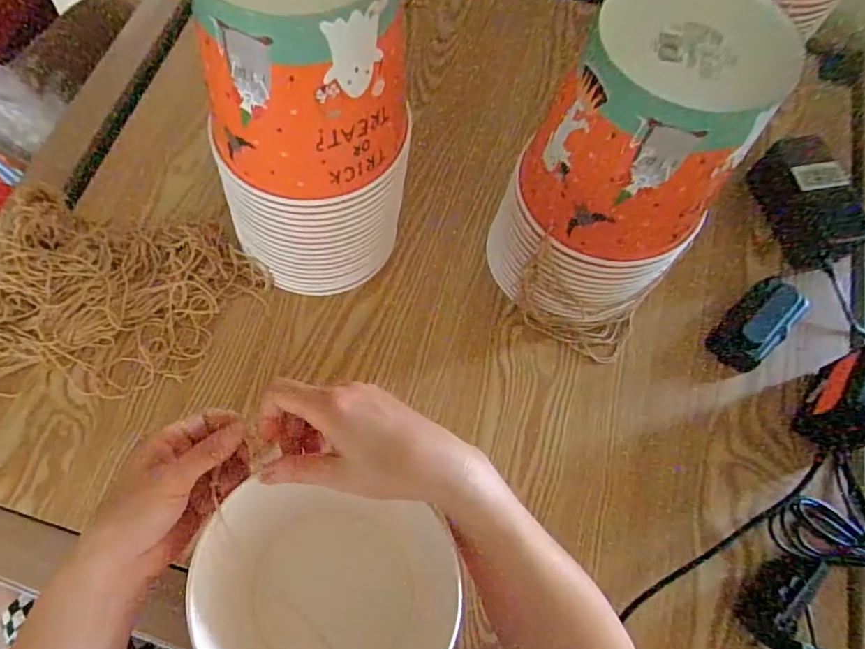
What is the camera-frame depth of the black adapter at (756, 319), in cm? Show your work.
Edge pixels: (794, 285), (718, 362)
Actual span across the view ≈ 11.0 cm
Apparent span = √((794 − 718)² + (362 − 285)²) = 108 px
Focal length ≈ 540 px
Depth = focal length × actual span ÷ apparent span = 540 × 11.0 ÷ 108 = 55.0 cm
